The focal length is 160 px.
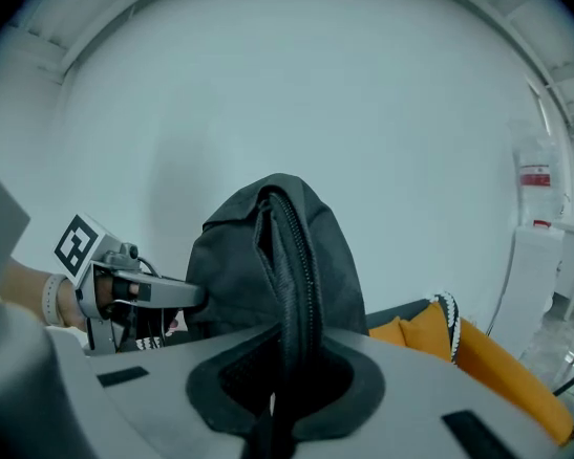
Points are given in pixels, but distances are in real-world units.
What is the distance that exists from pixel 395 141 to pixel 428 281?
0.49m

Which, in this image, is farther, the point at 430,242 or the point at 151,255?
the point at 151,255

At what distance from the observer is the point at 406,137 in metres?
0.38

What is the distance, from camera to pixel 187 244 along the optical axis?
1.572 feet

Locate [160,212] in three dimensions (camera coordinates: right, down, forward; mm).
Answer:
(-445, -66, 476)

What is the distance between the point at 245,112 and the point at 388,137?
43.5cm

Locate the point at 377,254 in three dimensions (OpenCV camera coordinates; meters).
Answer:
(0.274, 0.073, 0.436)

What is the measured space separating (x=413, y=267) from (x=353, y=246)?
24.1cm

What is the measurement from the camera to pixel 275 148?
421mm

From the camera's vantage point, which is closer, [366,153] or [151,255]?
[366,153]

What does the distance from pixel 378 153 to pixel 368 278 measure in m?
0.38

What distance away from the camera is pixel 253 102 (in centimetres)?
40.8

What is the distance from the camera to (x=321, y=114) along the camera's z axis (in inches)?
15.67

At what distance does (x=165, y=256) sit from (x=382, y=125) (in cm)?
83.9

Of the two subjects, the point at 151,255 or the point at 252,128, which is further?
the point at 151,255

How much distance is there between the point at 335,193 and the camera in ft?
1.39

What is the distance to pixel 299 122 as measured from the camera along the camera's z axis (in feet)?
1.33

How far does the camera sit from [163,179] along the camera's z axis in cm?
46.1

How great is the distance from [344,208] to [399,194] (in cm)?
18.0

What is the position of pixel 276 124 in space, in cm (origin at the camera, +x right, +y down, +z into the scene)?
(-3.2, -30.3, 41.2)

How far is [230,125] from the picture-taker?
423 millimetres
